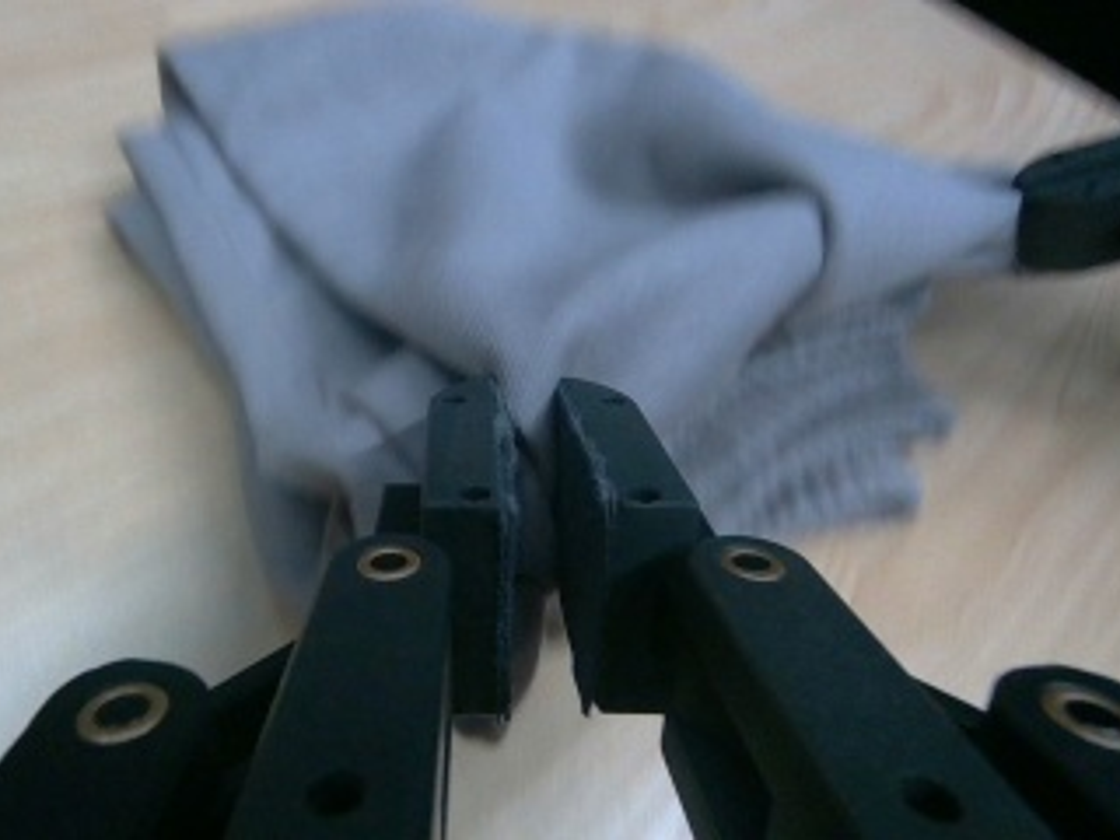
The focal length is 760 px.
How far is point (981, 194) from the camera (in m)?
0.165
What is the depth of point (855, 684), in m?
0.055
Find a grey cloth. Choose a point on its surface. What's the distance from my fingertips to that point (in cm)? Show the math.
Where the fingertips would meet: at (524, 464), depth ≈ 11.2 cm
Grey cloth: at (390, 131), depth ≈ 18.3 cm
Ahead = object depth - fingertip depth = 18.3 - 11.2 = 7.1 cm
Right of the fingertips ≈ -2.5 cm
Down from the fingertips ≈ -7.6 cm
Total distance = √(ahead² + right² + down²) = √(7.1² + (-2.5)² + (-7.6)²) = 10.7 cm
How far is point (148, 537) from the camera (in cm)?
15.2
